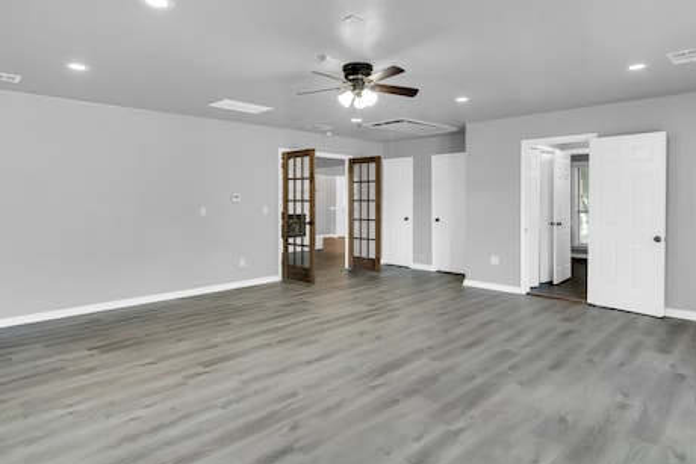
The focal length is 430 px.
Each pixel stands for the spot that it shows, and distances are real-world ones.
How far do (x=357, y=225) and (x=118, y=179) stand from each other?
15.7 ft

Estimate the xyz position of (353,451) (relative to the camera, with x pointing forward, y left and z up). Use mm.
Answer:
(2456, -36, -1220)

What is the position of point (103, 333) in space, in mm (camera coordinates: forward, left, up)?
(4663, 2557, -1054)

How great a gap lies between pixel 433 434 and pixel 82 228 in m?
4.83

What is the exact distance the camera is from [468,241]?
22.2 feet

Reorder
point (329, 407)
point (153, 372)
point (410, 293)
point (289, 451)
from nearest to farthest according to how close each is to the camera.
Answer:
point (289, 451)
point (329, 407)
point (153, 372)
point (410, 293)

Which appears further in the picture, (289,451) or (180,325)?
(180,325)

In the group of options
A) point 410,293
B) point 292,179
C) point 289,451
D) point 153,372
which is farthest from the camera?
point 292,179

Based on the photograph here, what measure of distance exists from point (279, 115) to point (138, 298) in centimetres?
313

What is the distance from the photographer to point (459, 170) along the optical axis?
773cm

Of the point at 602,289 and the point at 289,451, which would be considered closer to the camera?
the point at 289,451

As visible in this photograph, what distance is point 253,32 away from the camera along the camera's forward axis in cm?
308

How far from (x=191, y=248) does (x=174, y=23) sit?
12.9ft

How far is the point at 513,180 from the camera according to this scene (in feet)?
20.1

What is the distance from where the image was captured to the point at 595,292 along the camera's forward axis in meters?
5.43

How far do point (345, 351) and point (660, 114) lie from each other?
180 inches

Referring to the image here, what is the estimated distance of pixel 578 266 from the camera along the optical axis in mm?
8544

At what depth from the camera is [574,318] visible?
4.96 metres

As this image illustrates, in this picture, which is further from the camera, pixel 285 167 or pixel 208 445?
pixel 285 167

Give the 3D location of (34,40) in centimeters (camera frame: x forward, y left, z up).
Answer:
(327, 237, 146)

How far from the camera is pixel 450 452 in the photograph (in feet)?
7.95

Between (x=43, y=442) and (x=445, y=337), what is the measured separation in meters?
3.24

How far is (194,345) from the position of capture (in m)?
4.24
